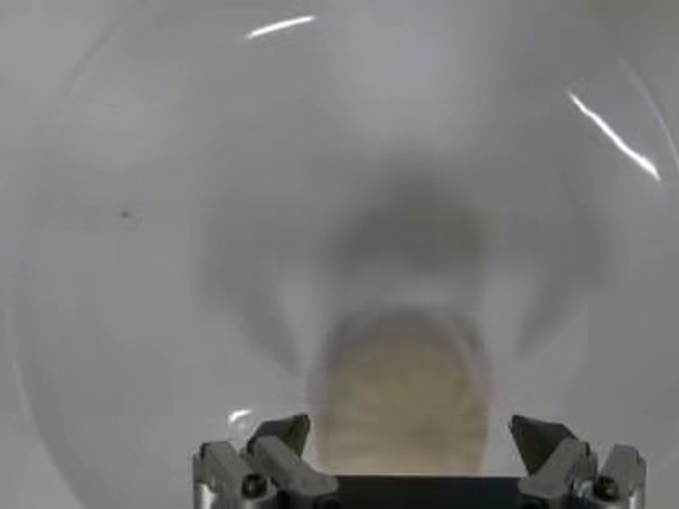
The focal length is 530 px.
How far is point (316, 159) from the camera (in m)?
0.251
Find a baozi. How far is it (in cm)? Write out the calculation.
Position in the image: (401, 389)
Opposite edges: (323, 393), (486, 393)
Size in the image = 486 - 323 = 163 px
Physical size ≈ 8.1 cm
Distance from the camera = focal length * physical size / size in the image = 530 * 8.1 / 163 = 26.3 cm
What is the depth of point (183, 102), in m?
0.236
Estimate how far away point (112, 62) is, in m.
0.226
